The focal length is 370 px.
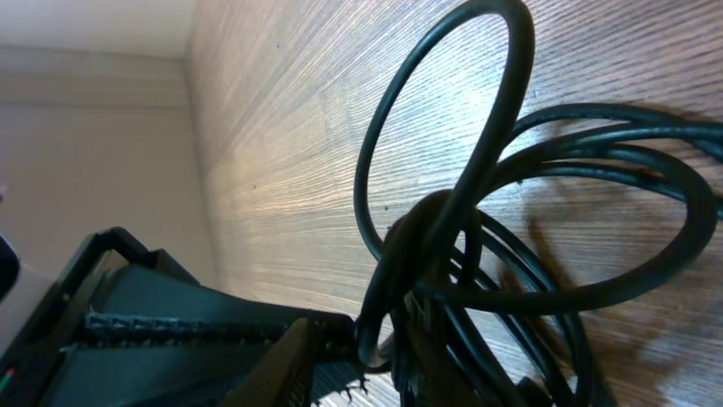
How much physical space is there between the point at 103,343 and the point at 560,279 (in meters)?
0.173

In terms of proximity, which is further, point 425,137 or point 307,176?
point 307,176

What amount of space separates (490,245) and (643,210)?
0.208 feet

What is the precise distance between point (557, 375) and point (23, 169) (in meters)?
0.894

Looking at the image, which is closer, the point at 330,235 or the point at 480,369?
the point at 480,369

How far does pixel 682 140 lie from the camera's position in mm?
119

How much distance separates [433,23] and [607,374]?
0.613 feet

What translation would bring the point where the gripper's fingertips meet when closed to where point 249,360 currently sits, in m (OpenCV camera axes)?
(-0.029, 0.007, 0.002)

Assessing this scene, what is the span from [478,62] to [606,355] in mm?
141

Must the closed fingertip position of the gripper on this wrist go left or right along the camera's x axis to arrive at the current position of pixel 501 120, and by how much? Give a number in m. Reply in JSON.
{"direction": "right", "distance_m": 0.033}

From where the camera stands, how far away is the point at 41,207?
2.259 feet

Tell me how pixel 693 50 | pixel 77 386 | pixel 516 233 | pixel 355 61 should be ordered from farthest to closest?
pixel 355 61, pixel 516 233, pixel 693 50, pixel 77 386

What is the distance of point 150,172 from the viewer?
0.786 m

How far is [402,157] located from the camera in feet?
0.777

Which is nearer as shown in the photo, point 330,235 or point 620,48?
point 620,48

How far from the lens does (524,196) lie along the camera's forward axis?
0.169 m

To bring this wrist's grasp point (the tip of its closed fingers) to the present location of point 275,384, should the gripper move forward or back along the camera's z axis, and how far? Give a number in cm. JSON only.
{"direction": "back", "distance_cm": 3.4}

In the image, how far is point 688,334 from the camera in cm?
12.5

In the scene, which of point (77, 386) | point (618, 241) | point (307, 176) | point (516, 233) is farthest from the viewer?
point (307, 176)

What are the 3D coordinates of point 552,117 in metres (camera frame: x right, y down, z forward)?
(0.080, -0.035, 0.148)

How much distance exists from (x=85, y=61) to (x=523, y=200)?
2.933 ft

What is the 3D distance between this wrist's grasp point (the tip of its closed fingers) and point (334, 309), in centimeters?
26.8

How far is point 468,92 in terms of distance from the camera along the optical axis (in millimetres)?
187

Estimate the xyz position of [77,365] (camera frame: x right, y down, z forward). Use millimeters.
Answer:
(-72, 42, 93)

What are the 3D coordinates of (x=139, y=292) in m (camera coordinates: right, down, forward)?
(-0.066, 0.027, 0.110)

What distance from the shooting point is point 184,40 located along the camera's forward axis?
2.449 feet

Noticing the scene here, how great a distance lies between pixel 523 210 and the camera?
17.1 centimetres
